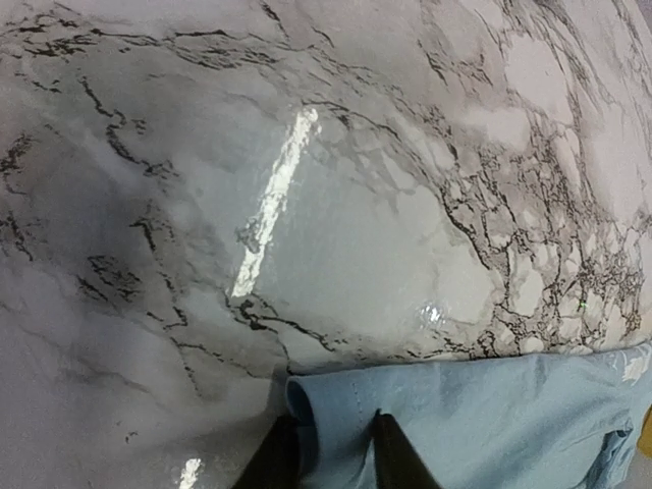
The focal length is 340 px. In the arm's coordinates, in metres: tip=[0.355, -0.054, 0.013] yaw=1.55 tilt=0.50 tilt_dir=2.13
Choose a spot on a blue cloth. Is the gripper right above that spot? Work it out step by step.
Blue cloth: at (535, 422)
Where the gripper would land: (335, 430)
Error right in the image ~ 0.114 m
Error up in the image ~ -0.047 m (measured parallel to the ground, though from here the point appears above the landing spot)
Image right, in the arm's axes = (cos(yaw), sin(yaw)) = (cos(1.55), sin(1.55)) = (0.021, 1.000)
Image up, in the arm's axes = (-sin(yaw), cos(yaw)) = (-1.000, 0.021)
Move = error right * image right + error up * image up = 0.114 * (0.021, 1.000) + (-0.047) * (-1.000, 0.021) = (0.049, 0.113) m
New position = tip + move = (0.355, -0.054) + (0.049, 0.113) = (0.404, 0.059) m
Distance to move = sqrt(0.049**2 + 0.113**2) = 0.123 m
Lined up (within 0.02 m)? 0.123 >= 0.02, so no
